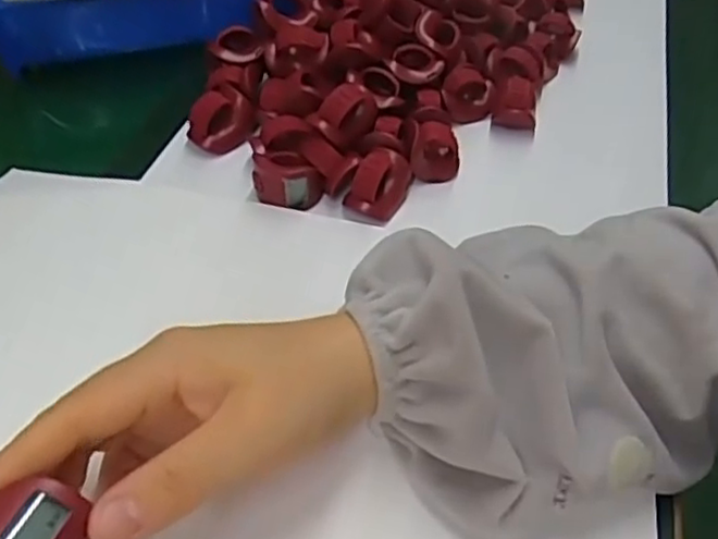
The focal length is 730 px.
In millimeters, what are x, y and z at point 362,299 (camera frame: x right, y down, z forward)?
(2, 12, 310)

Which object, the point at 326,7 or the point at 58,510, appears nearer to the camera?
the point at 58,510

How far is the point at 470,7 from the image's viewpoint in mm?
485

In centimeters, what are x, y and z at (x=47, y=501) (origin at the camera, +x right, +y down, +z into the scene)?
(-9.6, 7.1, 24.6)

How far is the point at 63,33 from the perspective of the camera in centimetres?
51.8

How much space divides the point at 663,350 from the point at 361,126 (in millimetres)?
213

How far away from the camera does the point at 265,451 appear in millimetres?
261

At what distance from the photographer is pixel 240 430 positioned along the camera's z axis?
0.848 ft

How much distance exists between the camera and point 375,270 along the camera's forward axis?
31.3 cm

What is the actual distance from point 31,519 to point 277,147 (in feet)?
0.82

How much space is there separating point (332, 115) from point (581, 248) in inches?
6.51

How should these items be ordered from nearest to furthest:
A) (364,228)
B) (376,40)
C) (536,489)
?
(536,489) < (364,228) < (376,40)

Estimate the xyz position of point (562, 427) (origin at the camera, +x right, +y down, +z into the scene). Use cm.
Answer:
(8.0, 6.1, 28.3)

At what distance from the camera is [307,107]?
441 mm

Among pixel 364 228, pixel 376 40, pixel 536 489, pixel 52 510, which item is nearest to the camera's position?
pixel 52 510

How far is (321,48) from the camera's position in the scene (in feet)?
1.51

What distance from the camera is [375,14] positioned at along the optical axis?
45.9cm

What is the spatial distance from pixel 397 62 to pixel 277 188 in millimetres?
120

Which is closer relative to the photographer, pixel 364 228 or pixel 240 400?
pixel 240 400

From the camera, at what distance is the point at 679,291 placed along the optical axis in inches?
11.52

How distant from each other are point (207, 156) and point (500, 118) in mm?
188

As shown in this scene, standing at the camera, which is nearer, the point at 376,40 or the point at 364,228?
the point at 364,228

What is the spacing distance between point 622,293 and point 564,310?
0.085 feet
